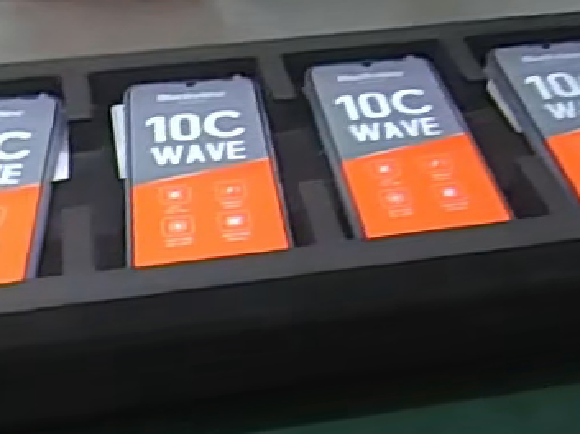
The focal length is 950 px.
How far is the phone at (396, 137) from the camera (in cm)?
52.1
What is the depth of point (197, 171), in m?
0.501
